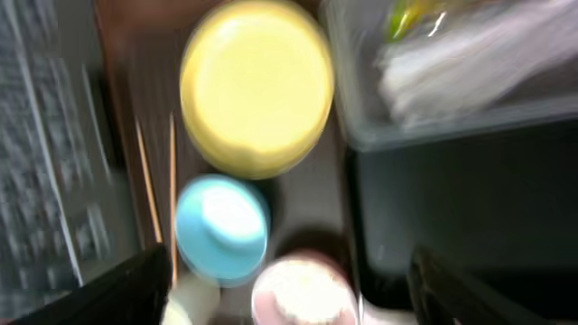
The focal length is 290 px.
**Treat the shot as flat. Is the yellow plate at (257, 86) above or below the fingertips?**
Above.

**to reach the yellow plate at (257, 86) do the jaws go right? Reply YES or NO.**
NO.

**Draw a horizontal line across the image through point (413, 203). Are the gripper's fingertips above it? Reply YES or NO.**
NO.

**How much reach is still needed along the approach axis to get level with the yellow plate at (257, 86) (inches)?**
11.3 in.

